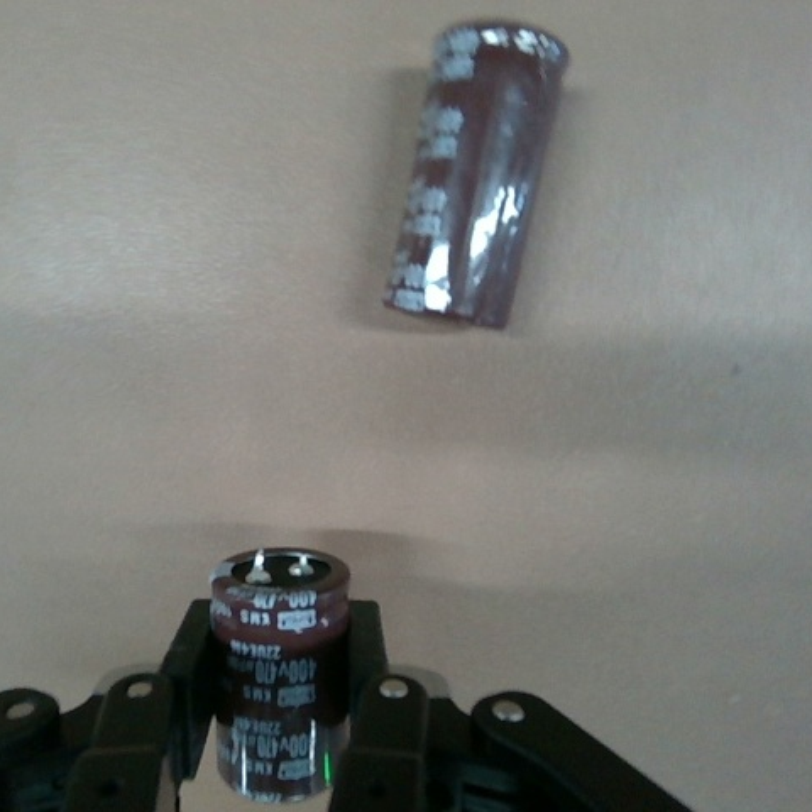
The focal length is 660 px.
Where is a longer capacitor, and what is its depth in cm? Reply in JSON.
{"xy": [474, 170], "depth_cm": 13.6}
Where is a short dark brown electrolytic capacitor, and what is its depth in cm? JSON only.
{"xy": [281, 592], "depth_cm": 12.8}
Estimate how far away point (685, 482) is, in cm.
17.0
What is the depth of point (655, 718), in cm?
18.0
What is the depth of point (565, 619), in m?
0.178
